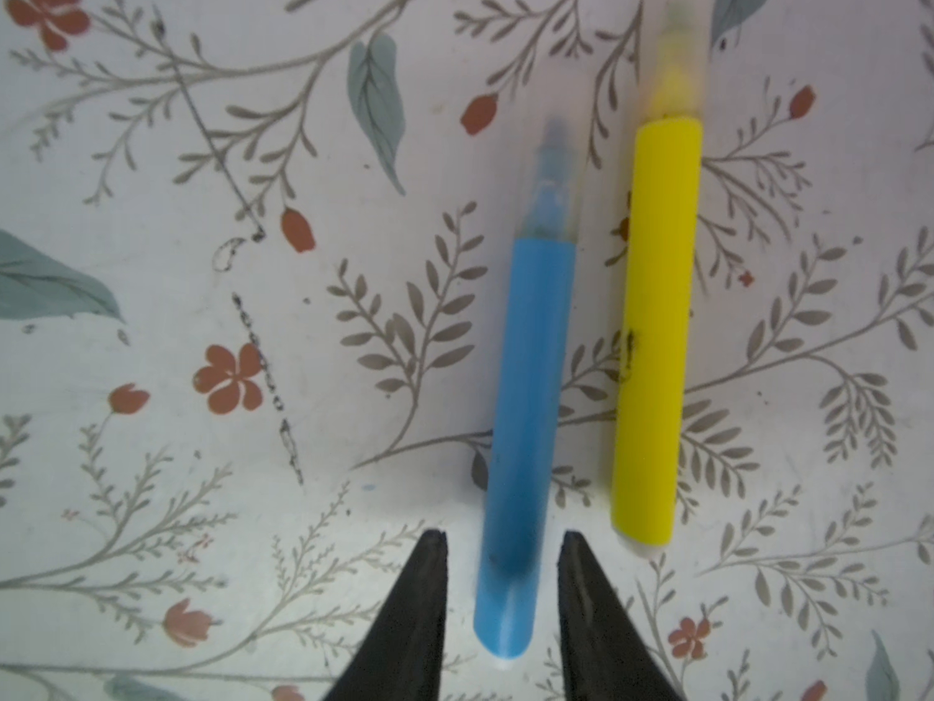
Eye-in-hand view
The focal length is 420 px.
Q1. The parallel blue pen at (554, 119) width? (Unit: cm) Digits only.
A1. 1.4

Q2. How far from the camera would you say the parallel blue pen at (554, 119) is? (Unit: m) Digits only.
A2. 0.102

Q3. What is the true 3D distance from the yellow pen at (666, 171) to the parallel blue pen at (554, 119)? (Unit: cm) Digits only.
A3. 2.9

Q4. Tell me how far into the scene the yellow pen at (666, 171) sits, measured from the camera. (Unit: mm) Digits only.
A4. 94

